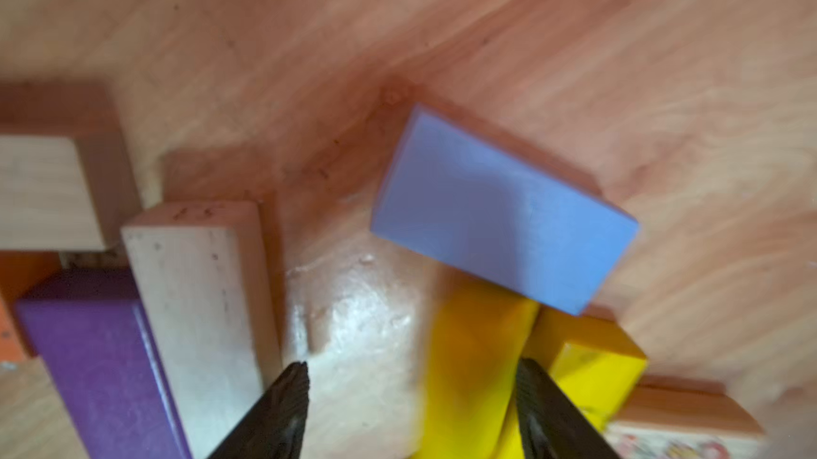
Prompt: How far should you strafe to line up with the plain wood block @ <193, 244>?
Response: 51 mm to the left

Prompt: Under 30 mm from my fingertips to the yellow block @ <589, 354>?
Response: no

Prompt: Work out where to send the fingers, relative to themselves, to reach the purple block @ <475, 208>.
Response: 13 mm to the right, 53 mm up, 1 mm forward

